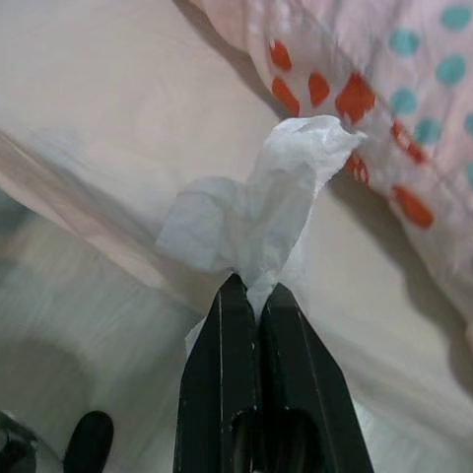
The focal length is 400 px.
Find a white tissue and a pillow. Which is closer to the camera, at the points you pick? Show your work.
White tissue: pixel (226, 224), depth: about 10.7 cm
Pillow: pixel (425, 76), depth: about 17.9 cm
Compare the depths: 10.7 < 17.9
Closer to the camera: white tissue
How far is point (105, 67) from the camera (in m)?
0.36
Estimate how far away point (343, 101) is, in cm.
22.0
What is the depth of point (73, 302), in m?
0.73
